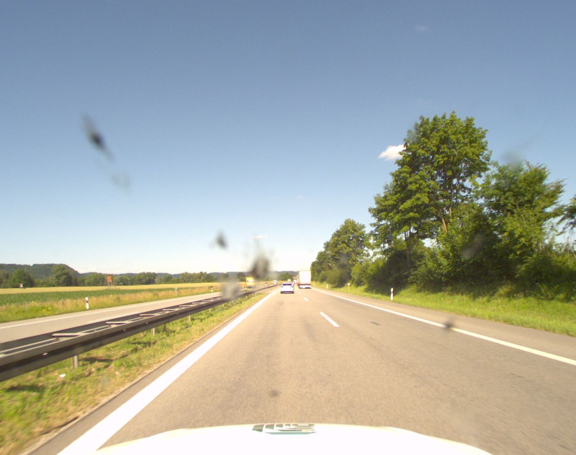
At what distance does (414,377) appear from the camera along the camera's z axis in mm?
5717

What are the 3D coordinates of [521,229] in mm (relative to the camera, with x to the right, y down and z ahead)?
(11362, 175, 19027)

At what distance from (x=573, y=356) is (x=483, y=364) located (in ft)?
7.12

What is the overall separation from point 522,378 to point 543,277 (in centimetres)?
1571

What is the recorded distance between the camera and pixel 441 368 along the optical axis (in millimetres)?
6352

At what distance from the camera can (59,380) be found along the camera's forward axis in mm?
5295

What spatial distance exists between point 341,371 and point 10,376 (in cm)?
464

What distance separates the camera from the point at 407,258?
41307mm

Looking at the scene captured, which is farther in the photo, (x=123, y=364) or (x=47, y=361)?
(x=123, y=364)

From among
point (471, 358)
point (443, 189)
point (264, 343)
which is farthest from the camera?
point (443, 189)

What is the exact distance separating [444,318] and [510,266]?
9722 mm

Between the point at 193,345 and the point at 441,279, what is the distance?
25056mm

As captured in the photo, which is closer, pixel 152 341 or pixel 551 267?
pixel 152 341

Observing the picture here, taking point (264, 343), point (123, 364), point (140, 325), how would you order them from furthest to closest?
point (264, 343) > point (140, 325) > point (123, 364)

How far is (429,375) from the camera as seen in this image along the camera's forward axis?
19.3 feet

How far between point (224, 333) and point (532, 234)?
52.6ft

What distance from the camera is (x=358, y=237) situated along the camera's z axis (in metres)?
75.5

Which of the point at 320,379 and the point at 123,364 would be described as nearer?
the point at 320,379

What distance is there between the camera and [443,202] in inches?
1215

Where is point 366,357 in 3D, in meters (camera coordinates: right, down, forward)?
(1.54, 2.55, 7.31)

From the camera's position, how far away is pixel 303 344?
29.7 ft

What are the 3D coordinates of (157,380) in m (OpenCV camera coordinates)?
(-2.03, 2.35, 5.59)

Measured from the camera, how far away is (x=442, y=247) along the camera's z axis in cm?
2807
